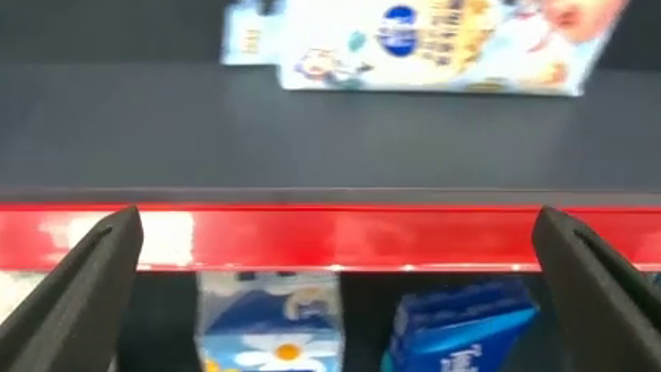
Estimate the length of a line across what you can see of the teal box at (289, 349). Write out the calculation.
Real size ≈ 13.5 cm
Edges: (197, 349), (341, 349)
Apparent size = 341 − 197 = 144 px
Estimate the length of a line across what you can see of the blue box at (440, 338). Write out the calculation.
Real size ≈ 15.3 cm
Edges: (389, 348), (530, 321)
Apparent size = √((530 − 389)² + (348 − 321)²) = 144 px
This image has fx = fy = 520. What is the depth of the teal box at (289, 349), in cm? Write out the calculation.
Distance = focal length × real size / apparent size = 520 × 13.5 / 144 = 48.8 cm
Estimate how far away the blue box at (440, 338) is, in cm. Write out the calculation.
Distance = focal length × real size / apparent size = 520 × 15.3 / 144 = 55.2 cm
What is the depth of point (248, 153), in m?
0.309
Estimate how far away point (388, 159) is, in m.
0.306
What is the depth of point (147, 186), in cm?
29.1
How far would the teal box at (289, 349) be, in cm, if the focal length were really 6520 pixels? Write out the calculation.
Distance = focal length × real size / apparent size = 6520 × 13.5 / 144 = 611.2 cm
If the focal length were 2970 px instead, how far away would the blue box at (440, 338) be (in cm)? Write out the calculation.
Distance = focal length × real size / apparent size = 2970 × 15.3 / 144 = 315.6 cm
